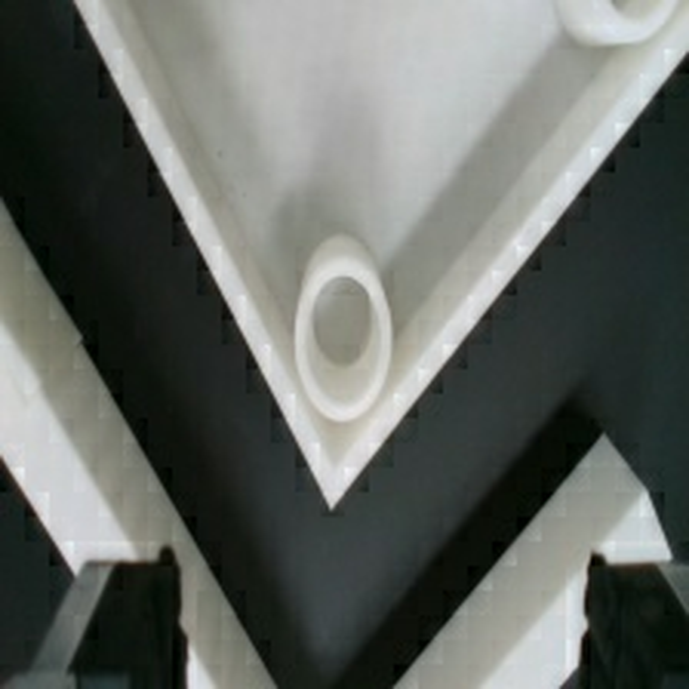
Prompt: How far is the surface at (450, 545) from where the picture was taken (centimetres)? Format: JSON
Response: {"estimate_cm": 21.0}

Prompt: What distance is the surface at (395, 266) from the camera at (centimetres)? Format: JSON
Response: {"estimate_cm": 18.7}

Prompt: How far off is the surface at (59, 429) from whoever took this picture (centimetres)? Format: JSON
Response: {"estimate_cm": 16.8}

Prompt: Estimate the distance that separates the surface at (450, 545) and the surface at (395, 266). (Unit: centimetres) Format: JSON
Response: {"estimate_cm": 7.5}

